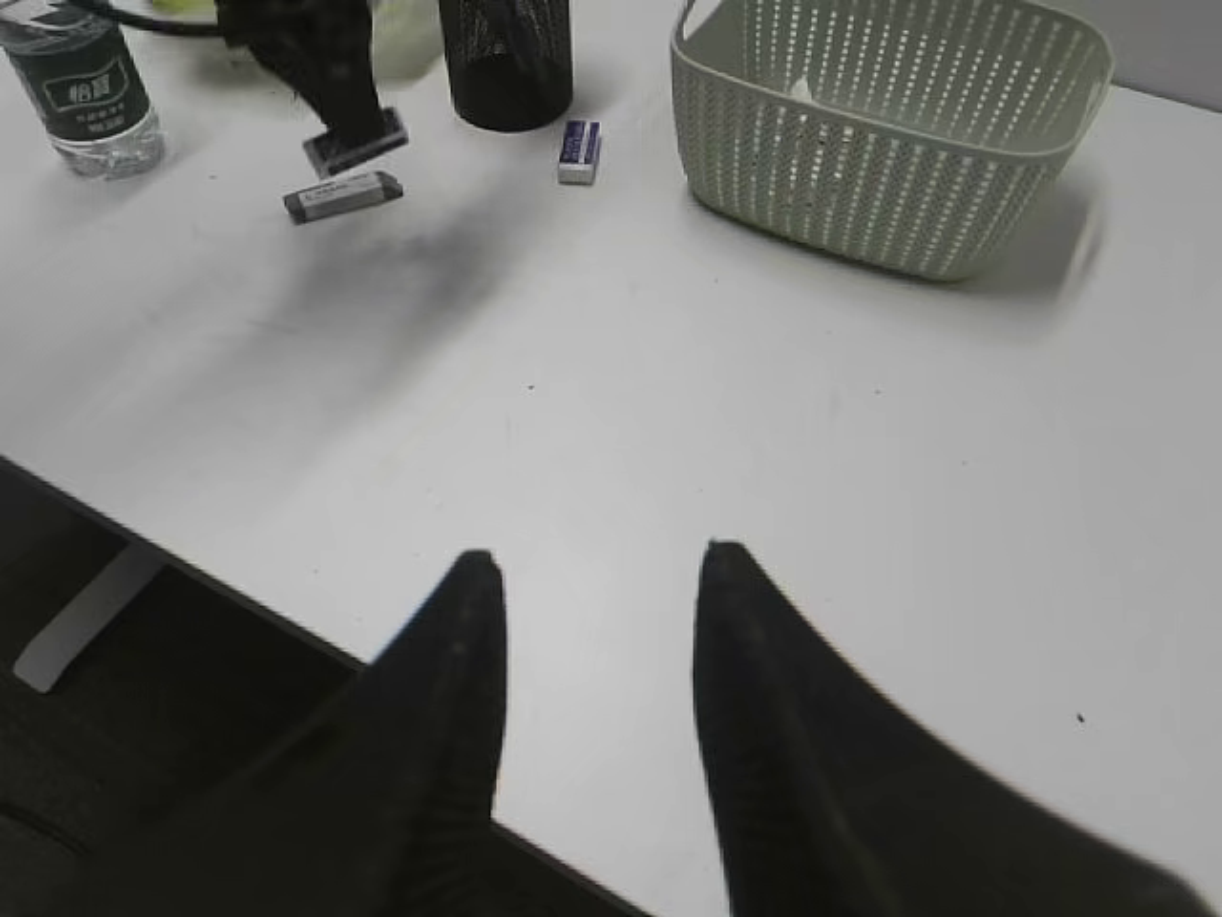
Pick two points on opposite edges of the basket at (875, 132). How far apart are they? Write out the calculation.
Actual span ≈ 19.2 cm
Edges: (678, 140), (1079, 140)
Span in the image = 1079 - 678 = 401 px
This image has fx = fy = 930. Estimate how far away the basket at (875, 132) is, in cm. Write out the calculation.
Distance = focal length · actual span / span in the image = 930 · 19.2 / 401 = 44.5 cm
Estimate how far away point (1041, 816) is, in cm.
6.6
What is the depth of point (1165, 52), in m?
0.584
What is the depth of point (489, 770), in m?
0.106
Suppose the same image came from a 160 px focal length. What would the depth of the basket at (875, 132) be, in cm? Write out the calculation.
Distance = focal length · actual span / span in the image = 160 · 19.2 / 401 = 7.7 cm
